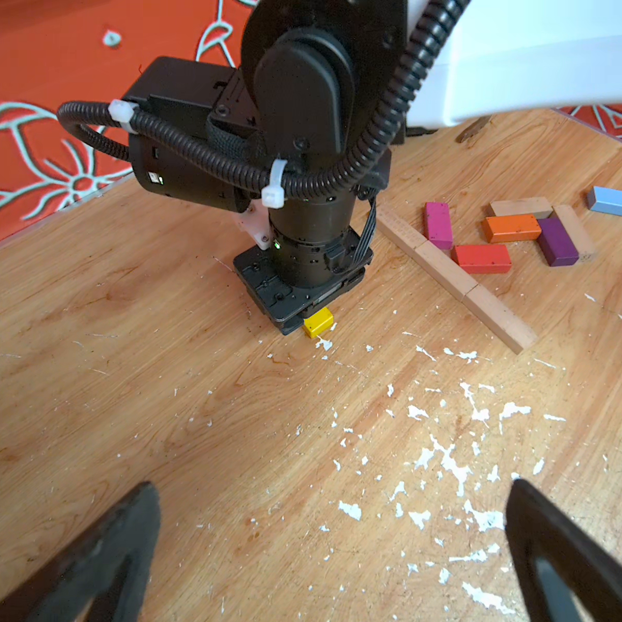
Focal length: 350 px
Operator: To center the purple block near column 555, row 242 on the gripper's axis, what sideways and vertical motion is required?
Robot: 264 millimeters right and 42 millimeters down
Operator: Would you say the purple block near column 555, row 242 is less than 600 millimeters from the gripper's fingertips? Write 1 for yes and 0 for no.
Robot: 1
